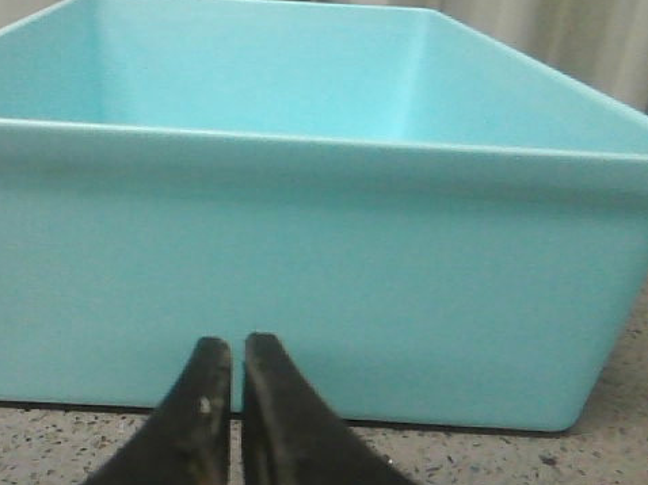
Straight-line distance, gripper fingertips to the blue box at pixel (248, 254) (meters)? ~0.082 m
